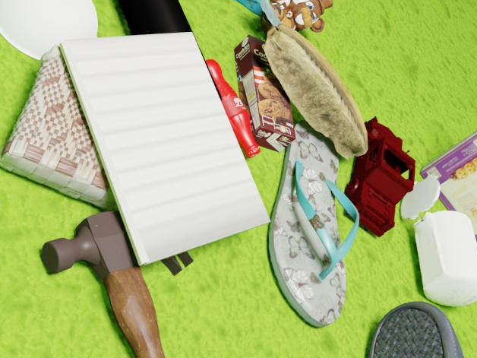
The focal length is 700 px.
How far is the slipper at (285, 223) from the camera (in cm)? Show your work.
Edge pixels: (300, 122), (313, 326)
Actual span across the line of sight ≈ 22.7 cm
Span in pixels = √((313 - 300)² + (326 - 122)²) = 204 px
Depth = focal length × actual span / span in pixels = 700 × 22.7 / 204 = 77.9 cm
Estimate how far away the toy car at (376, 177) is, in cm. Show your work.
Edge pixels: (395, 135), (366, 230)
Actual span across the line of sight ≈ 12.8 cm
Span in pixels = √((395 - 366)² + (230 - 135)²) = 99 px
Depth = focal length × actual span / span in pixels = 700 × 12.8 / 99 = 90.5 cm
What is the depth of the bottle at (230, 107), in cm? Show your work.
Edge pixels: (214, 60), (255, 156)
Actual span across the line of sight ≈ 11.6 cm
Span in pixels = √((255 - 214)² + (156 - 60)²) = 104 px
Depth = focal length × actual span / span in pixels = 700 × 11.6 / 104 = 78.1 cm
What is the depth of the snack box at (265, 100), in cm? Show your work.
Edge pixels: (246, 37), (282, 150)
Actual span across the line of sight ≈ 14.2 cm
Span in pixels = √((282 - 246)² + (150 - 37)²) = 119 px
Depth = focal length × actual span / span in pixels = 700 × 14.2 / 119 = 83.5 cm
